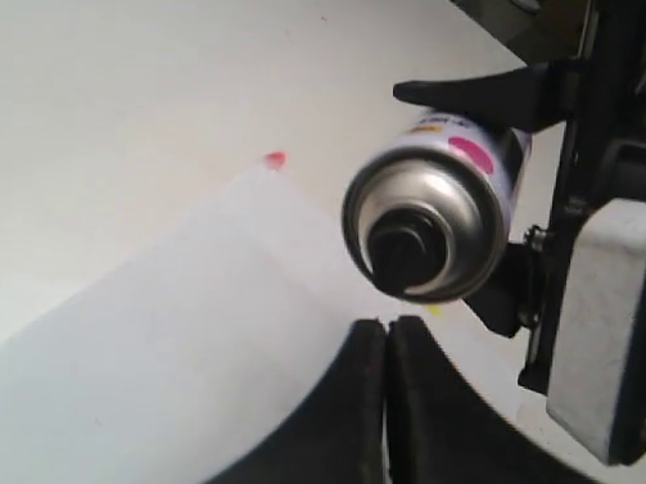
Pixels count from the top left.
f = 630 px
Teleop here, how wide is the spray can at pixel (429, 204) so I can set the jaws in metres? Answer: 0.056 m
Can you tell how far the spray can at pixel (429, 204) is from the camera in metres? Answer: 0.200 m
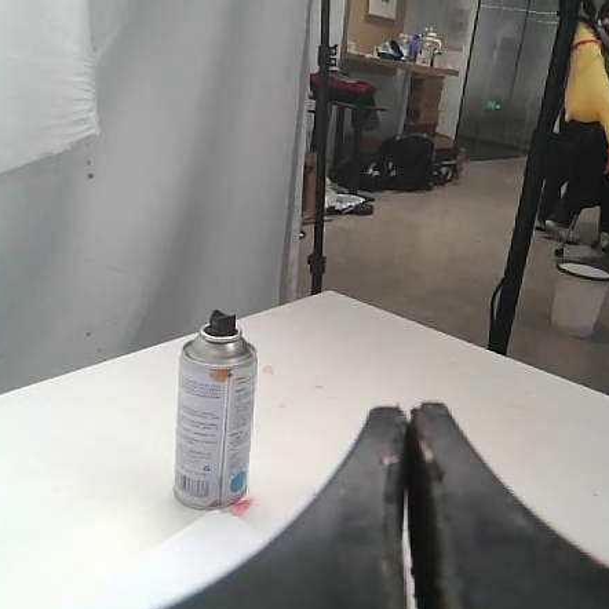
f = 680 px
Can you tell how far the spray can at pixel (218, 361) is from the camera in metres? Answer: 0.526 m
